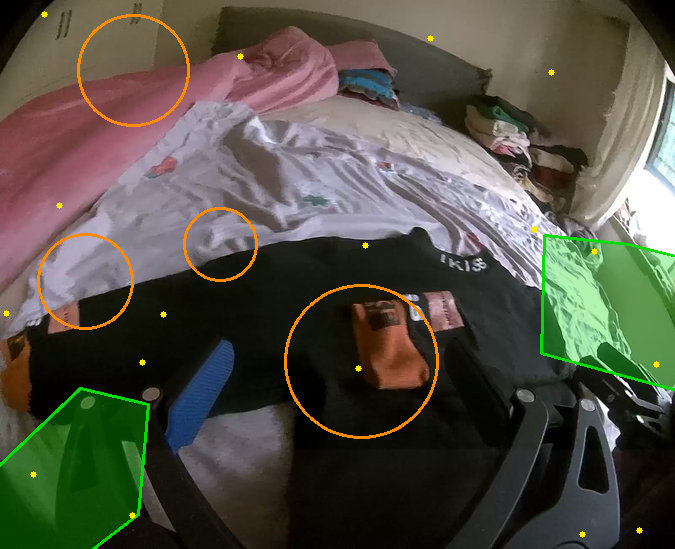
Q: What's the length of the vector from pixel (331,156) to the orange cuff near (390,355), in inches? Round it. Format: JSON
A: {"estimate_in": 15}
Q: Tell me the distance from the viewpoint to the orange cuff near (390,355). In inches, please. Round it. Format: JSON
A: {"estimate_in": 8}
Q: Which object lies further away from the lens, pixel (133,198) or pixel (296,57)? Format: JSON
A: {"estimate": "pixel (296,57)"}
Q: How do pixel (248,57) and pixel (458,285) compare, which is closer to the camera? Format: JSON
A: {"estimate": "pixel (458,285)"}
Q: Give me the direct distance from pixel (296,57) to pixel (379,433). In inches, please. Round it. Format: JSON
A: {"estimate_in": 51}
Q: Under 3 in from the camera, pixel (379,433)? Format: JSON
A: {"estimate": false}
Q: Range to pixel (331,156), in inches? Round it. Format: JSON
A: {"estimate_in": 18}
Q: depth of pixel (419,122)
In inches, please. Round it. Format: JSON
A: {"estimate_in": 50}
